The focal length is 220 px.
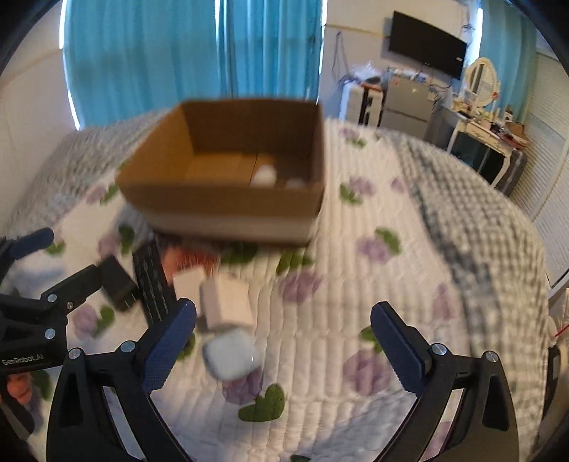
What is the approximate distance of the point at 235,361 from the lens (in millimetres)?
172

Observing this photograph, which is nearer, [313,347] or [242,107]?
[313,347]

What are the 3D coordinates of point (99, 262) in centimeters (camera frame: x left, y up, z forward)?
(22.7, -2.9, 19.7)

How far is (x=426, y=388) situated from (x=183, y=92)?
177.1 cm

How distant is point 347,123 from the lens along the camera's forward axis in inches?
16.56

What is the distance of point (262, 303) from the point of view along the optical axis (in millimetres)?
223

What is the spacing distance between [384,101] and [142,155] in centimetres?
164.6

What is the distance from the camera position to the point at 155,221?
0.730 ft

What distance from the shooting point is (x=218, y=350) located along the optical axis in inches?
7.11

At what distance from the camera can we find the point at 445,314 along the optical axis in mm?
154

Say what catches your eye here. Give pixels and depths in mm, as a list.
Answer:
- white square box [227,302]: 189 mm
- small white rounded case [231,357]: 175 mm

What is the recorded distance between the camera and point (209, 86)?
4.856ft

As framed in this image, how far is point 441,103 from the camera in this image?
4.141 ft

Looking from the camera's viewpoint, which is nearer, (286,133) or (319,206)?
(319,206)

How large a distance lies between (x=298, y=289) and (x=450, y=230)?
0.228 metres

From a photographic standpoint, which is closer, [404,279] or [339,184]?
[404,279]

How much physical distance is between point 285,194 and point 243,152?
216mm

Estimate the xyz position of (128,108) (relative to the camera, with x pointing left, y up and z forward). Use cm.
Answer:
(88.1, 73.9, 84.1)
